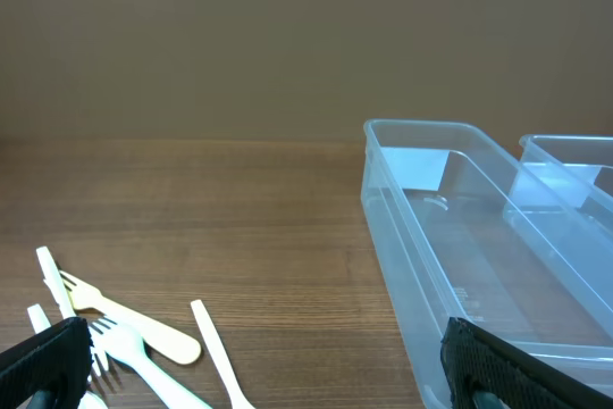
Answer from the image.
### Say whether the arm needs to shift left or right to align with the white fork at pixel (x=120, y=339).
left

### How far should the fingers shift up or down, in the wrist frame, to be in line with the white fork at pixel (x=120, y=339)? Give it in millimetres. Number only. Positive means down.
+134

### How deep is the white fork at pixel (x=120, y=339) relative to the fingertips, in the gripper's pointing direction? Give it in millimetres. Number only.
127

